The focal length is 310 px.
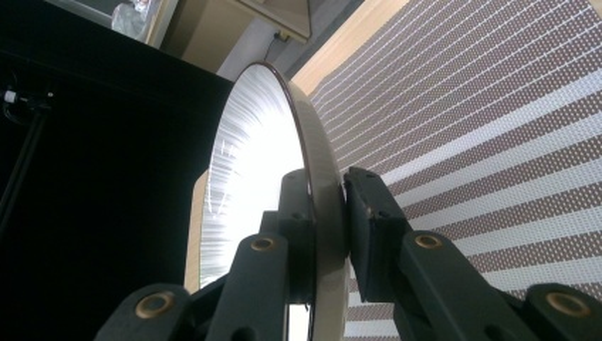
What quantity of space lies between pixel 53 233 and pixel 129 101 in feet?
2.078

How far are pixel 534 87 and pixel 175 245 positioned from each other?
147.2 centimetres

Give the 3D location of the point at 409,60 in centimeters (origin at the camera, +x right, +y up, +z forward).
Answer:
(9.8, 9.9, 27.3)

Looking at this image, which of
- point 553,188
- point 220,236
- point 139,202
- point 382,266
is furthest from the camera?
point 139,202

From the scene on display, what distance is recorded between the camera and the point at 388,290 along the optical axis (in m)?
0.078

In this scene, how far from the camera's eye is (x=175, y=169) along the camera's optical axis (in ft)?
4.948

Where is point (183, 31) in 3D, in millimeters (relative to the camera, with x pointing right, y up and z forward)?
(-619, 746, 1637)

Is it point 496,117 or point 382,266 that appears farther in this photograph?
point 496,117

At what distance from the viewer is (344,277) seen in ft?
0.287

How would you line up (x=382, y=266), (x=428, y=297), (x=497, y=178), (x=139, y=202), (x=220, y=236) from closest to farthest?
(x=428, y=297)
(x=382, y=266)
(x=497, y=178)
(x=220, y=236)
(x=139, y=202)

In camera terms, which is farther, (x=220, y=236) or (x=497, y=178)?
(x=220, y=236)

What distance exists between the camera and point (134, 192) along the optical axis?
1.369 m

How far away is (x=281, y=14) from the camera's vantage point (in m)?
1.665

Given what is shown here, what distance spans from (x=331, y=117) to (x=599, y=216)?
0.241m

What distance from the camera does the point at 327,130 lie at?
34.8 centimetres

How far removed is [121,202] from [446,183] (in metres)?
1.417

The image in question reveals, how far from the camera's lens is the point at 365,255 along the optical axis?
0.259 ft

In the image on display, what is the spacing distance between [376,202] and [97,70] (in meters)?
1.605

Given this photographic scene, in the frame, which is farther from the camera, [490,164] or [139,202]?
[139,202]

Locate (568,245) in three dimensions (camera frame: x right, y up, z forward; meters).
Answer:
(0.140, -0.038, 0.159)

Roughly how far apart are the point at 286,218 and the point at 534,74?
0.197 meters

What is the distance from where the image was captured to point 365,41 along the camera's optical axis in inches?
12.91

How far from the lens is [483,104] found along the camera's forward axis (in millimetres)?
210
